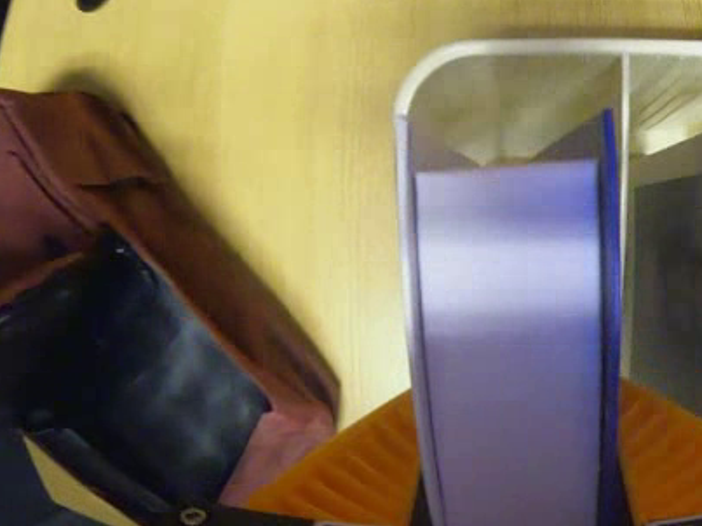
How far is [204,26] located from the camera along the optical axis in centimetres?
42.3

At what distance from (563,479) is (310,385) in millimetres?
307

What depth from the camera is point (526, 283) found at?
95 mm

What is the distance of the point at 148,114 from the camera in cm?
45.1

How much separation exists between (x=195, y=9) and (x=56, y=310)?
293 millimetres

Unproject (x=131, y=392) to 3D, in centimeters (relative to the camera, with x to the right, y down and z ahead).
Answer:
(-17.5, 11.9, 40.8)

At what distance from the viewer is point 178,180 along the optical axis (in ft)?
1.47

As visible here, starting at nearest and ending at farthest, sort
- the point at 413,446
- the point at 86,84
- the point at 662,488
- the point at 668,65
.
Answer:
the point at 662,488 < the point at 413,446 < the point at 668,65 < the point at 86,84

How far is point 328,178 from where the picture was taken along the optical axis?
1.331 feet

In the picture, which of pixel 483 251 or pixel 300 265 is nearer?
pixel 483 251

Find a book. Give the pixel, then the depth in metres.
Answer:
(514, 380), 0.097 metres

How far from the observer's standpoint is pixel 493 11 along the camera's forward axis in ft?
1.16

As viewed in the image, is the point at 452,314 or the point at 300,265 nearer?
the point at 452,314

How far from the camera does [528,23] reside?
13.64 inches

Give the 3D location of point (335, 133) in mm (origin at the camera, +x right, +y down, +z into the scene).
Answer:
(-13, -105, 399)

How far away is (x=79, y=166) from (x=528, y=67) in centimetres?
28.8

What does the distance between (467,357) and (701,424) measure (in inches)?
2.36

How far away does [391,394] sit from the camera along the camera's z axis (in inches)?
16.47
